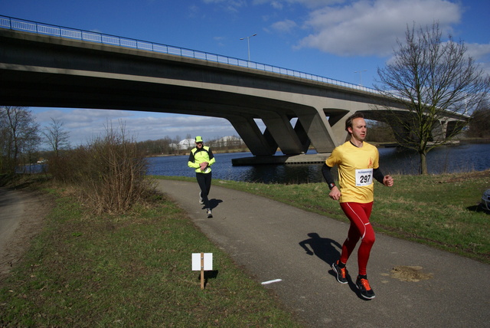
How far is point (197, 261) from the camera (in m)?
4.270
